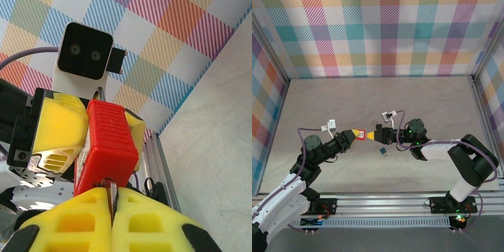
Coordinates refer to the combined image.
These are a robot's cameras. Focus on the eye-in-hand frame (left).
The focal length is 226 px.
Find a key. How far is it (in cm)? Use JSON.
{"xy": [112, 190], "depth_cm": 8.5}
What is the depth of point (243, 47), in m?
0.464
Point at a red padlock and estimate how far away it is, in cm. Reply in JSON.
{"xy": [108, 143], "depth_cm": 9.4}
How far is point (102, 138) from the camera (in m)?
0.096
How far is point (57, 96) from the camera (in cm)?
15.0
